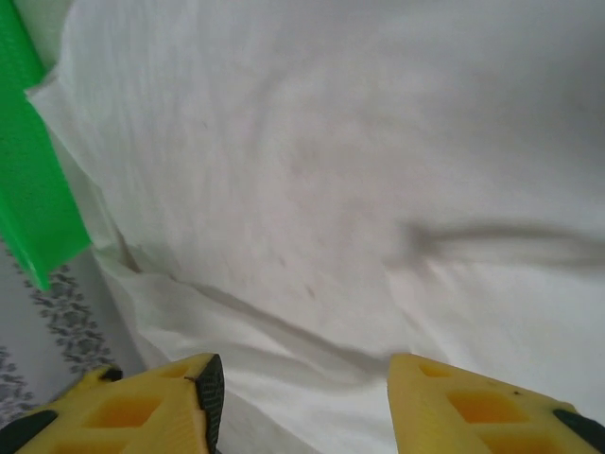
Operator: Pulling the green basket seen at (x=43, y=231) to centre it in the picture: is the leading edge its left or right side?
Robot: Right
Operator: Swinging the camera left or right: which one points it more away from the green basket seen at (x=43, y=231)?
Robot: Right
